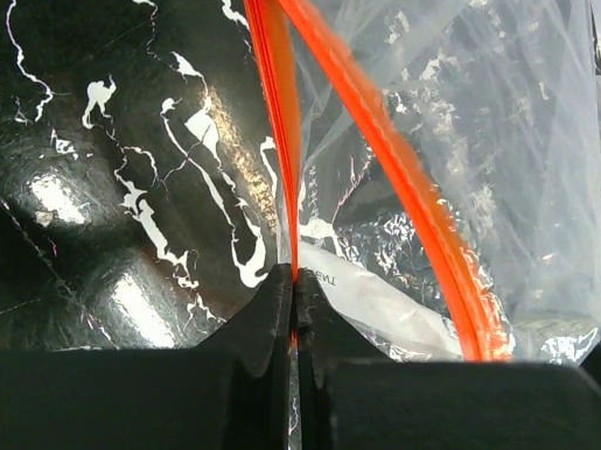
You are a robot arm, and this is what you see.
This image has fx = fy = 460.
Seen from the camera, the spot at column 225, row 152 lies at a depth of 22.6 cm.
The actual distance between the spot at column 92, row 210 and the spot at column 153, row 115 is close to 4.9 cm.
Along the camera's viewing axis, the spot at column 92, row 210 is 19.2 cm out.
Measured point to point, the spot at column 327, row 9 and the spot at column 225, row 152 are 10.3 cm apart.
